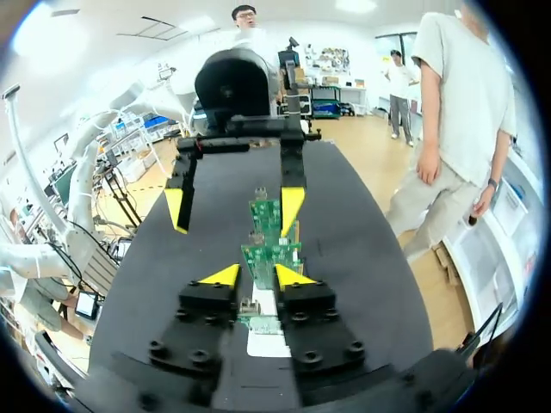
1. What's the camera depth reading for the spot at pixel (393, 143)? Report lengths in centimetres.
234
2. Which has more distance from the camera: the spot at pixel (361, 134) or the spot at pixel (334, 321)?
spot at pixel (361, 134)
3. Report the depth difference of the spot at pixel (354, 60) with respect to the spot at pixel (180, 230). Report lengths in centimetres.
277
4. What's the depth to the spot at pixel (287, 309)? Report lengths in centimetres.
7
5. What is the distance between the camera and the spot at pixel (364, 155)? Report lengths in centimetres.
211
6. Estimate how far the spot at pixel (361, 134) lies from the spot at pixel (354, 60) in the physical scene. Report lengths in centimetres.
224
